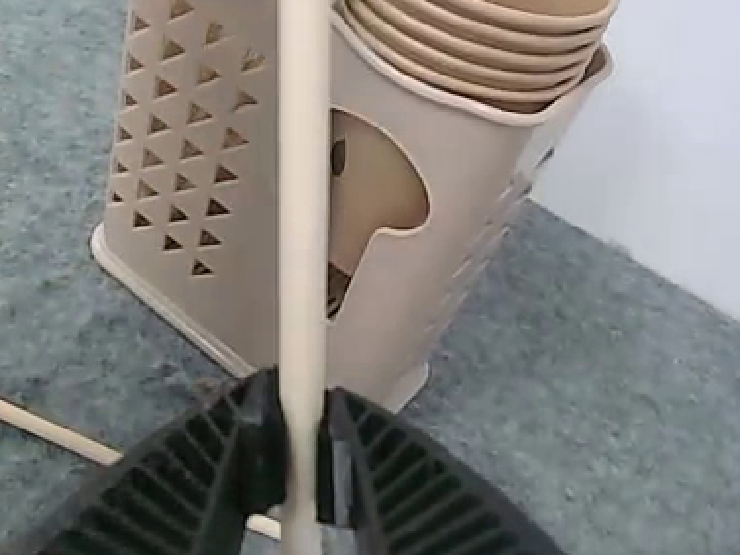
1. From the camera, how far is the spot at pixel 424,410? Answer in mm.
Roughly 372 millimeters.
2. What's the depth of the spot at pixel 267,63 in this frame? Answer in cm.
Maybe 26.9 centimeters.
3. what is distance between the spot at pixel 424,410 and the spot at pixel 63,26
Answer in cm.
Just about 28.7 centimeters.
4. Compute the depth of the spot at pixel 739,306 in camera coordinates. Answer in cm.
Maybe 47.2 centimeters.
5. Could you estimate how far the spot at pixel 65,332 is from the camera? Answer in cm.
Estimated at 34.3 centimeters.
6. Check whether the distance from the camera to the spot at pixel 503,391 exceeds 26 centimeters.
yes
